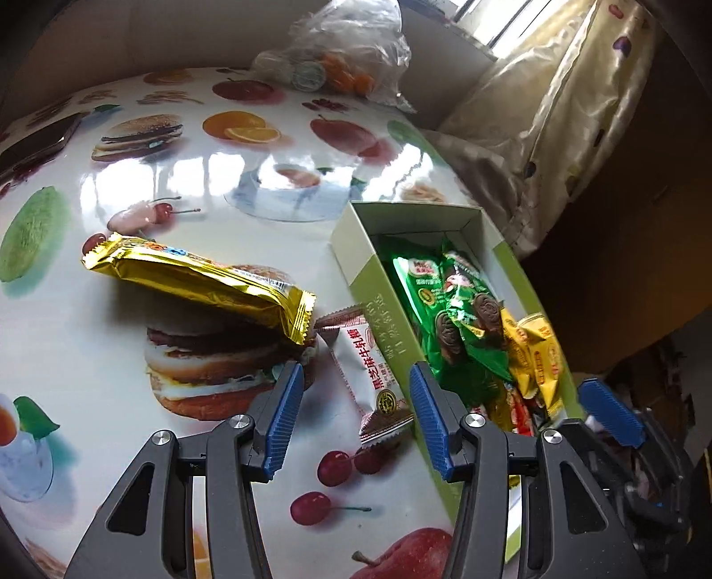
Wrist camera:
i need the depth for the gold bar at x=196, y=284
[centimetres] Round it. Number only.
11
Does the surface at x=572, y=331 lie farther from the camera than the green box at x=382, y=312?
yep
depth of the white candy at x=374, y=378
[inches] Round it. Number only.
5
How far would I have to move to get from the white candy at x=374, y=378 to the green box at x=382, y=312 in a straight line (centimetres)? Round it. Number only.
4
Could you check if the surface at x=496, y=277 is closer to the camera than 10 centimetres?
nope
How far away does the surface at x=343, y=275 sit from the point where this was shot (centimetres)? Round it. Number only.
17
